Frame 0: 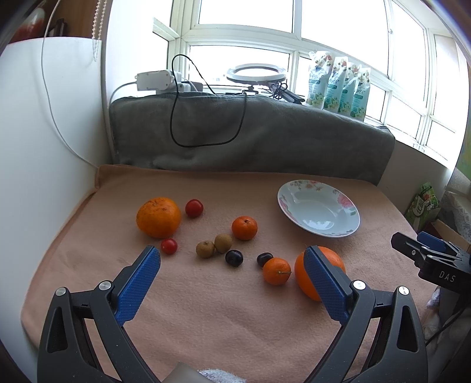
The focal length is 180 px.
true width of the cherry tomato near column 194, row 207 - 1.3 in
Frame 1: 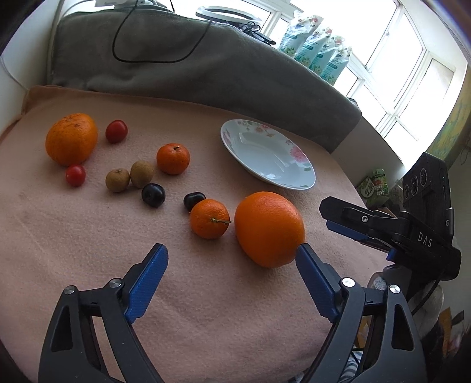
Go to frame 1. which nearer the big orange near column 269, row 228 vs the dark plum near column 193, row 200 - the big orange
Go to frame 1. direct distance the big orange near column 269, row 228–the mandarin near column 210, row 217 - 2.0 in
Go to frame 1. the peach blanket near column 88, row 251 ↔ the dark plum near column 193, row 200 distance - 4.5 in
